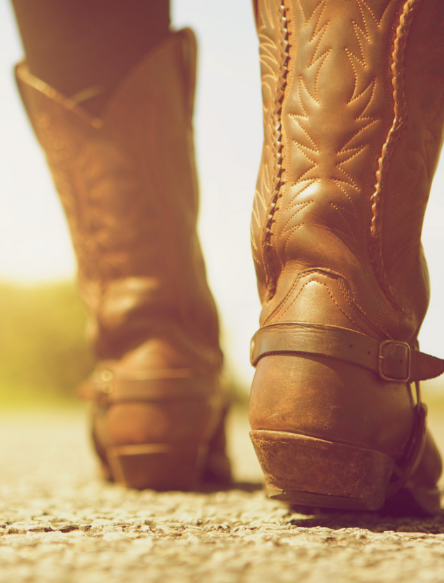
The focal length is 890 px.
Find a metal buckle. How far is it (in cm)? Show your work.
Location: (384, 358)
Endpoints: (391, 340), (397, 382)
Size in pixels = √((397 - 391)² + (382 - 340)²) = 42 px
True size ≈ 2.3 cm
Depth = focal length · true size / size in pixels = 890 · 2.3 / 42 = 48.7 cm
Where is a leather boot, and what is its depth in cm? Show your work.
Location: (139, 268)
Endpoints: (122, 82), (171, 488)
Size in pixels = √((171 - 122)² + (488 - 82)²) = 409 px
True size ≈ 30.8 cm
Depth = focal length · true size / size in pixels = 890 · 30.8 / 409 = 67.0 cm
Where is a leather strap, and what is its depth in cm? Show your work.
Location: (146, 385)
Endpoints: (77, 389), (216, 384)
Size in pixels = √((216 - 77)² + (389 - 384)²) = 139 px
True size ≈ 10.1 cm
Depth = focal length · true size / size in pixels = 890 · 10.1 / 139 = 64.7 cm
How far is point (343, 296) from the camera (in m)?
0.486
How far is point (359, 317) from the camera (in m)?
0.485
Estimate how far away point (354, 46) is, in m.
0.491
